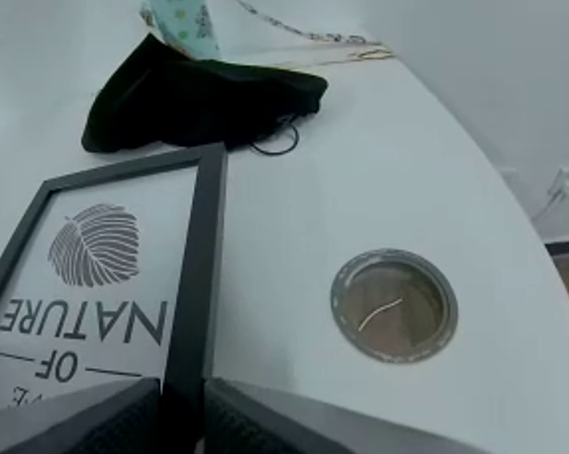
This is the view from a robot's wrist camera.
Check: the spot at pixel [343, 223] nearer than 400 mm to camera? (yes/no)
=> yes
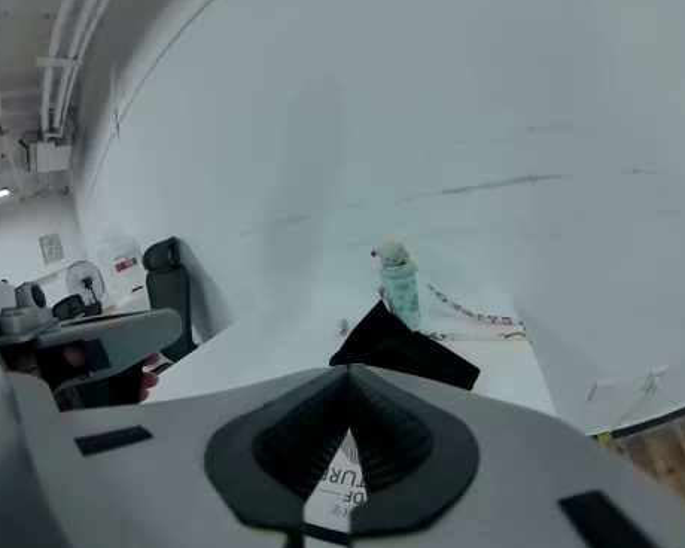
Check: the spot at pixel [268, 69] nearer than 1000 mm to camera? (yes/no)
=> yes
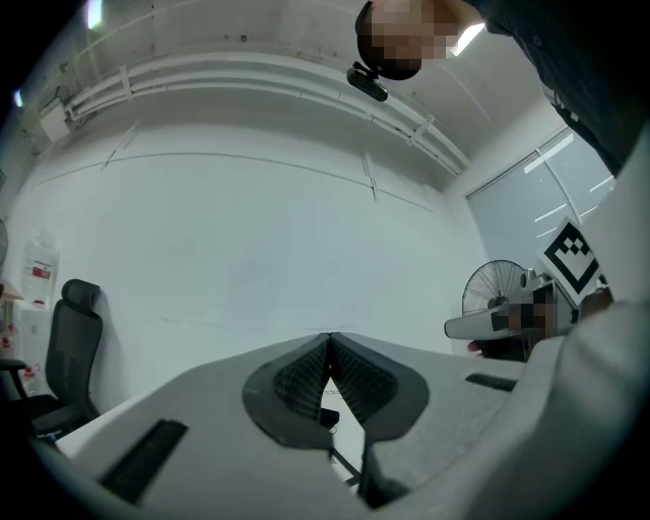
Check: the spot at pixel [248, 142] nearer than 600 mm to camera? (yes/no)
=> no
